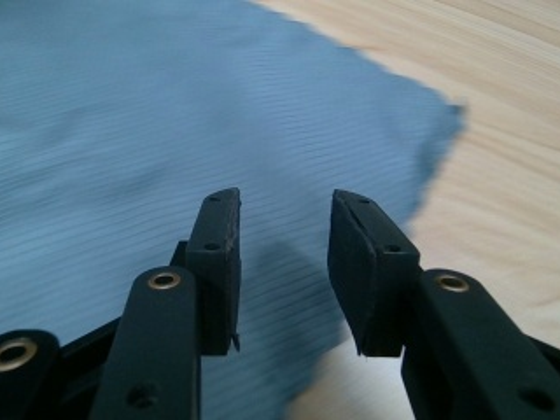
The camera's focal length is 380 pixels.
Find the cloth. Give the pixel, then the depth in centimeters. If something is missing from the image, reply "none". [76, 149], 14.0 centimeters
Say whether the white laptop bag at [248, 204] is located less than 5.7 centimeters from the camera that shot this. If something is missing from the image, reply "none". none
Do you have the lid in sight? No
